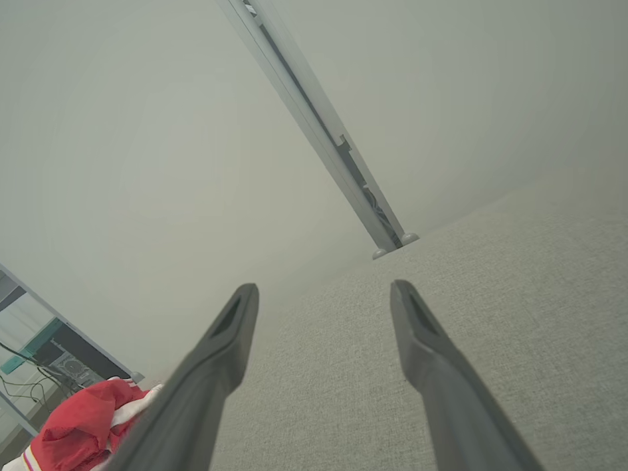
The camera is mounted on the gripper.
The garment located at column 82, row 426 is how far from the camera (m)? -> Its depth is about 0.360 metres.
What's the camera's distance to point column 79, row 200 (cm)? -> Depth: 79.2 centimetres.
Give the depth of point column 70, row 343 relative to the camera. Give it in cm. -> It's roughly 141.7 centimetres from the lens.
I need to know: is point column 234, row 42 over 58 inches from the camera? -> No.
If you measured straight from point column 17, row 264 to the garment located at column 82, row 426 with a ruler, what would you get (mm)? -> 795 millimetres
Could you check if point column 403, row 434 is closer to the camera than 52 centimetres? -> Yes.
